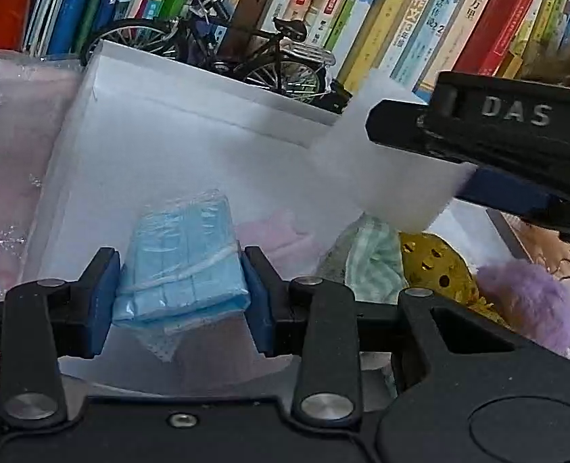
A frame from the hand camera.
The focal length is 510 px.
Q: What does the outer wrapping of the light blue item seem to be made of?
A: It seems to be made of clear, shiny plastic.
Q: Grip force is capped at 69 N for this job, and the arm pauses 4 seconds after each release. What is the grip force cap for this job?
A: The grip force is capped at 69 N.
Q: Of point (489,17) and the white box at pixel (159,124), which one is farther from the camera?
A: point (489,17)
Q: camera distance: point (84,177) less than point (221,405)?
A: no
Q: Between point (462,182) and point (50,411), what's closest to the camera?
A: point (50,411)
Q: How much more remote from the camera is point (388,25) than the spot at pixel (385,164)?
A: about 7.3 in
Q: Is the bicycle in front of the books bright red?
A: No, the bicycle looks black or very dark, not bright red.
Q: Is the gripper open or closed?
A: The gripper is open, with a wide gap between its two fingers.
